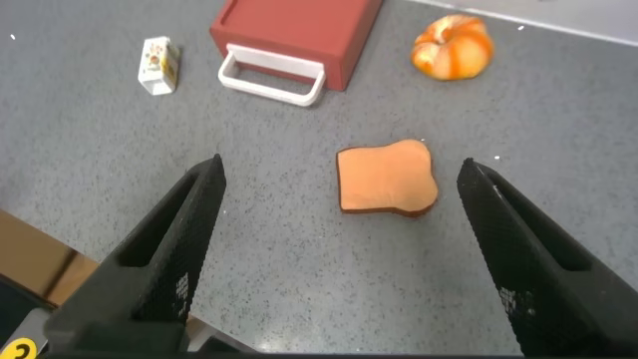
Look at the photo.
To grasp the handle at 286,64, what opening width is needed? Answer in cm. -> 6.3 cm
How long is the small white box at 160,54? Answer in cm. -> 8.9 cm
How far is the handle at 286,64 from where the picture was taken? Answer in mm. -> 448 mm
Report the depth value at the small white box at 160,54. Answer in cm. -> 49.3 cm
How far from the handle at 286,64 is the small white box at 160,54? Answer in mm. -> 205 mm
